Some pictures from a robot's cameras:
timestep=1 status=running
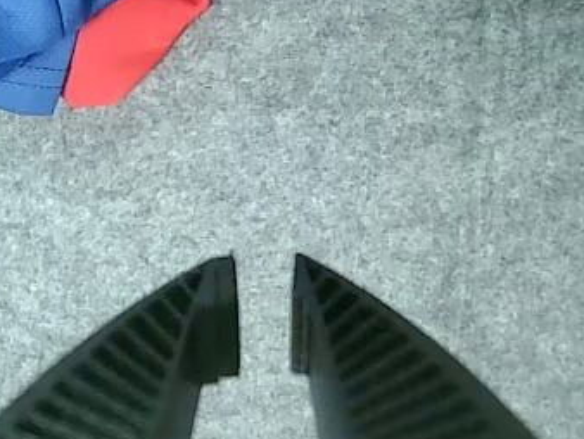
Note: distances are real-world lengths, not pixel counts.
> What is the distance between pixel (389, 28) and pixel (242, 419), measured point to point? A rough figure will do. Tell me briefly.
Around 15 cm.
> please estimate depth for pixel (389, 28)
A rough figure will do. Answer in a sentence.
Pixel (389, 28) sits about 24 cm away.
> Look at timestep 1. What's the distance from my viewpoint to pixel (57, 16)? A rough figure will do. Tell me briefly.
Close to 23 cm.
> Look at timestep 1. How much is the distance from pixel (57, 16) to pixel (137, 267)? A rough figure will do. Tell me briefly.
About 10 cm apart.
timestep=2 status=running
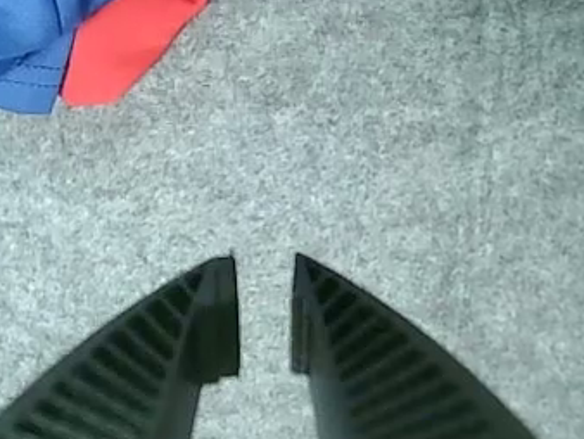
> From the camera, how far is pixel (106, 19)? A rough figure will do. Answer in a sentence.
It's roughly 24 cm from the lens.
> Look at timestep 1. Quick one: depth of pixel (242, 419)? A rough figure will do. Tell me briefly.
About 29 cm.
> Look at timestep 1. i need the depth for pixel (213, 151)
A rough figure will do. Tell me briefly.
Depth: 26 cm.
